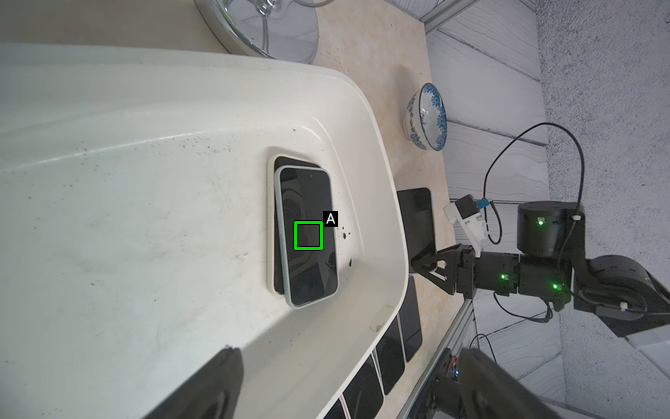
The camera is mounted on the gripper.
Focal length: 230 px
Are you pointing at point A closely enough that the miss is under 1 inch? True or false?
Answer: false
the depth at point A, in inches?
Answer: about 10.8 inches
